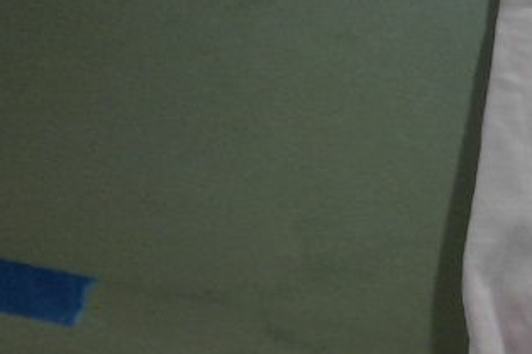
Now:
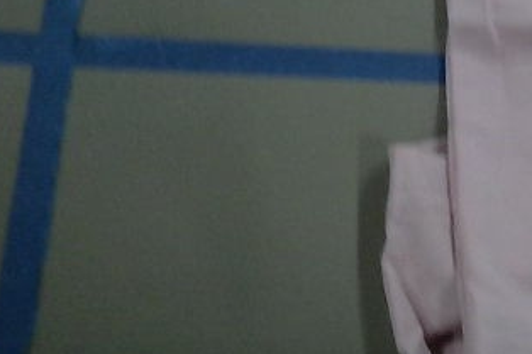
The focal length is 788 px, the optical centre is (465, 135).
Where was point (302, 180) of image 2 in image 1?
out of view
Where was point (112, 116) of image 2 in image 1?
out of view
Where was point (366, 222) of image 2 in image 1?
out of view
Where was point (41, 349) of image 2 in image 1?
out of view
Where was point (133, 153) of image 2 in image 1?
out of view
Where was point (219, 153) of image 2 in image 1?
out of view
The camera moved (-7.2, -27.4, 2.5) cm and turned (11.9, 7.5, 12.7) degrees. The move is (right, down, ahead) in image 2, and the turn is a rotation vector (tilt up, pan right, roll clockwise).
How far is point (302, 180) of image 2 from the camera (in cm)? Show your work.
Match in image 1: out of view, so can't triangulate
Depth by eye ≈ 21.0 cm
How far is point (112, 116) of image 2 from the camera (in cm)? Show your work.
Match in image 1: out of view, so can't triangulate
Depth by eye ≈ 20.6 cm
